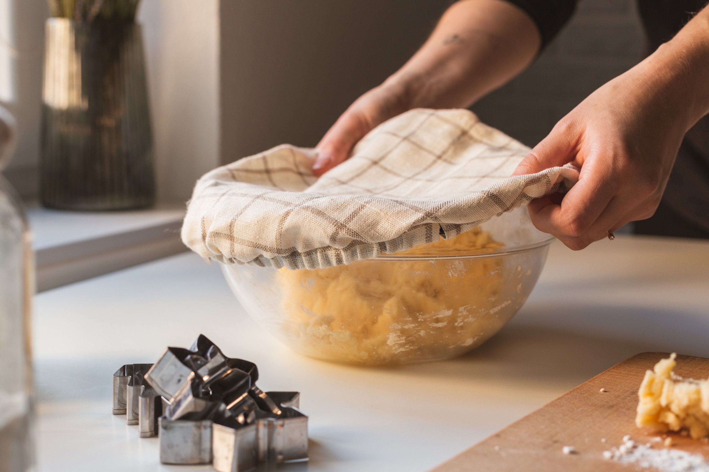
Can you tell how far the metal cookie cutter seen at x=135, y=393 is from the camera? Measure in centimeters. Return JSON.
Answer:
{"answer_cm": 64.5}
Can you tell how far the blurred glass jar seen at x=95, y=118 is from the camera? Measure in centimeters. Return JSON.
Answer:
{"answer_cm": 122.7}
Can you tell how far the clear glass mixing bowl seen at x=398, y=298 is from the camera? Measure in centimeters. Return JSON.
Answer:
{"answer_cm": 71.3}
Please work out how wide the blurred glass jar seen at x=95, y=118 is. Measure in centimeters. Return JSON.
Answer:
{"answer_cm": 11.8}
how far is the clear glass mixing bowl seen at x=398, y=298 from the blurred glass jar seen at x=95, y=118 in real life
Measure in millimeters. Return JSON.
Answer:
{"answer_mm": 626}
